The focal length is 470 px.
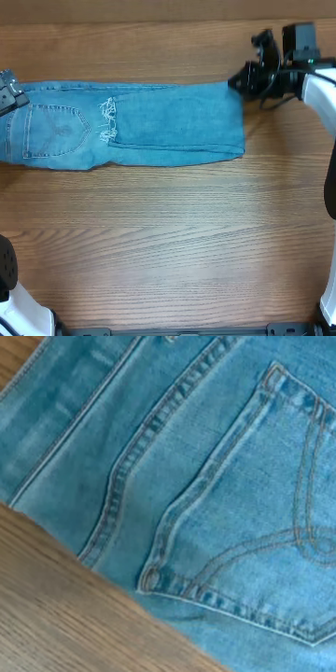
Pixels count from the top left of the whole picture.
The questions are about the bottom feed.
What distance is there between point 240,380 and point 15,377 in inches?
5.30

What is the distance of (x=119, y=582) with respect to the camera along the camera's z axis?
29.2 centimetres

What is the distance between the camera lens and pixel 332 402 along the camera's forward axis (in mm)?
287

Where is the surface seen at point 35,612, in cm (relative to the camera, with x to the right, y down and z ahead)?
(-8.4, 6.9, 29.4)

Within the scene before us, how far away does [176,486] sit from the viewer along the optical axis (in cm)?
28.8

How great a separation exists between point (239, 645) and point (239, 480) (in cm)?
10.3

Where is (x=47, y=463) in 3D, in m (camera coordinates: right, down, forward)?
(-0.074, -0.025, 0.284)

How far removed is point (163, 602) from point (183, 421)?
0.11 metres

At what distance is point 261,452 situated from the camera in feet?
0.94

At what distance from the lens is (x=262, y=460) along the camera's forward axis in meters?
0.29

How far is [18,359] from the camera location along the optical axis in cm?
27.9

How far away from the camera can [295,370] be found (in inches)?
11.16

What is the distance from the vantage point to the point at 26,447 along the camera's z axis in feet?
0.93

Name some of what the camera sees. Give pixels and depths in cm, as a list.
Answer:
- pocket [288,508]: 29.1 cm

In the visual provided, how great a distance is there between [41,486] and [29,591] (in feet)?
0.22
